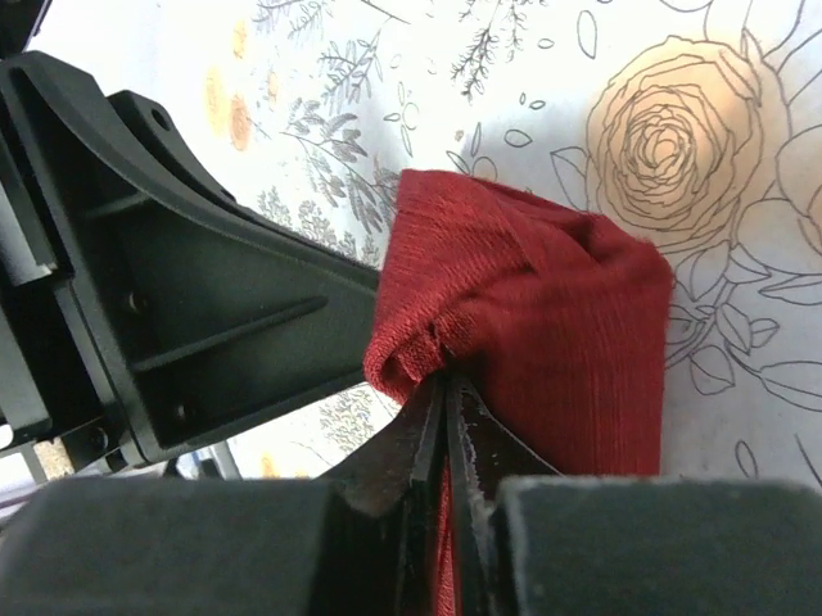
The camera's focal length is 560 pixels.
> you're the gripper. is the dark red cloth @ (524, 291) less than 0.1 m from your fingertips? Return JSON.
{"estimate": true}
